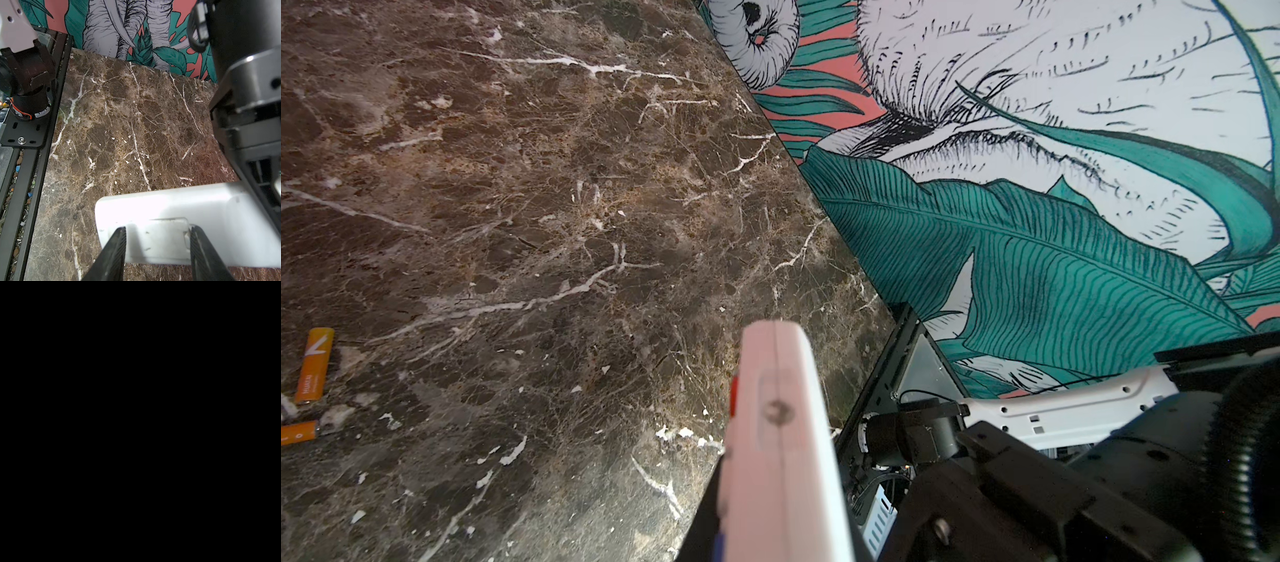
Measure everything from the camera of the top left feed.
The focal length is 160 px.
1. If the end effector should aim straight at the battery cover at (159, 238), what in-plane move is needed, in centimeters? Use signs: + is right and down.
[0.3, 1.2]
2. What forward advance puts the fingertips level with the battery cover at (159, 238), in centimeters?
0.6
